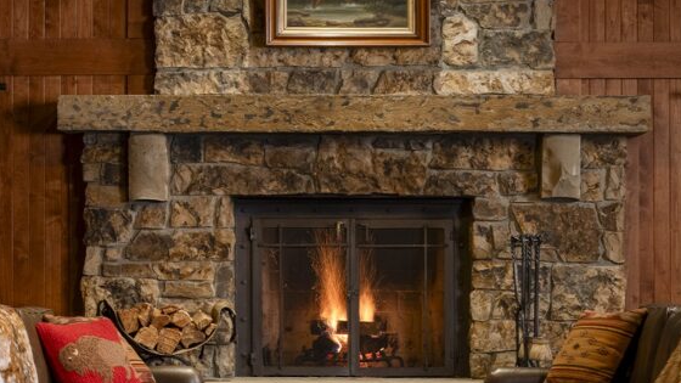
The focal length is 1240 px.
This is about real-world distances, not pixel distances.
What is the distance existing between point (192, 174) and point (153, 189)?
0.23 meters

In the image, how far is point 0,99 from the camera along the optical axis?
6.98m

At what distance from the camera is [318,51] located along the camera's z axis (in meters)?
6.79

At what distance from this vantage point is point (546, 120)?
258 inches

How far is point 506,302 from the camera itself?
665cm

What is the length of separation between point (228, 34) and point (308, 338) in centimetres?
174

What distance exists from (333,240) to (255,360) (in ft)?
2.61

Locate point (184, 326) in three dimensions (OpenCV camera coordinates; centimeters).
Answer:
(-83, 72, 658)

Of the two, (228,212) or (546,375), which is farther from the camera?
(228,212)

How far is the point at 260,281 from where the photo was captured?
687cm

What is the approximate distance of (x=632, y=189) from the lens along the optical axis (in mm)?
6873

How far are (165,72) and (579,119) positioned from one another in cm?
224

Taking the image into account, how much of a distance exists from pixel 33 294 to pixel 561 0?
338cm

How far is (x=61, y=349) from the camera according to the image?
17.6 ft

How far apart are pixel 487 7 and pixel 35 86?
100 inches

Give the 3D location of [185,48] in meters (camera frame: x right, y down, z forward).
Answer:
(-0.85, -0.78, 6.79)

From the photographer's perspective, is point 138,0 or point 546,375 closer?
point 546,375

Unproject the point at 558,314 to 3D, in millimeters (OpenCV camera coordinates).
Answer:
(1178, 663, 6628)

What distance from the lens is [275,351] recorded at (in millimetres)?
6877

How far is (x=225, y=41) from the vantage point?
22.3ft

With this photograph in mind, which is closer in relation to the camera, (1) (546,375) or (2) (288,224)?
(1) (546,375)
